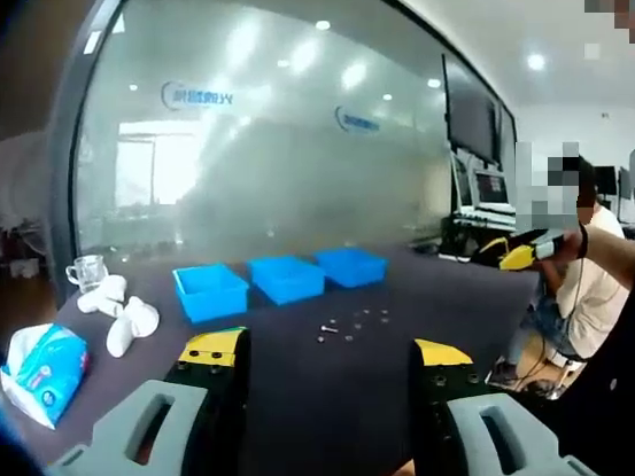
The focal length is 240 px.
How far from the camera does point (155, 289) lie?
0.466 metres

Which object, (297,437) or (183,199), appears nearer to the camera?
(297,437)

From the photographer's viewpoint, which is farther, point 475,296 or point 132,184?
point 132,184

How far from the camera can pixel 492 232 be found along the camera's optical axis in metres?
0.707

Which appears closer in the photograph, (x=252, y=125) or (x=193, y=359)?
(x=193, y=359)

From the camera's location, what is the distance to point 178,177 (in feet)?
2.014

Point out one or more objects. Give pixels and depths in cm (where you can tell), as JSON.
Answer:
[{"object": "person", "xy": [581, 275]}, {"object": "tissue pack", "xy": [41, 361]}, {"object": "glass mug", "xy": [85, 271]}, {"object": "dark table", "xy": [334, 413], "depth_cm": 19.1}]

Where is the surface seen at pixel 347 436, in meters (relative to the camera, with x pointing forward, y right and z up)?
(0.161, 0.023, -0.176)

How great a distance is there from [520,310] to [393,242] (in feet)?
2.360

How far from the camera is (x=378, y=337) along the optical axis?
0.329 meters

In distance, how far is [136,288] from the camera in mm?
455

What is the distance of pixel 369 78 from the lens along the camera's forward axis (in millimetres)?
924

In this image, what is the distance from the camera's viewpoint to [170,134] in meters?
0.574

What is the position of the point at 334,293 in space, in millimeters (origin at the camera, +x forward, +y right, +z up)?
(507, 36, -117)

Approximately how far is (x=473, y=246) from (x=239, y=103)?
0.946 metres

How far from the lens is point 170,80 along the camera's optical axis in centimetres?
52.7

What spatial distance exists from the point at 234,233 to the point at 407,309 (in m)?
0.554

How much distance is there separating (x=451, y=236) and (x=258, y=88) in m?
0.874
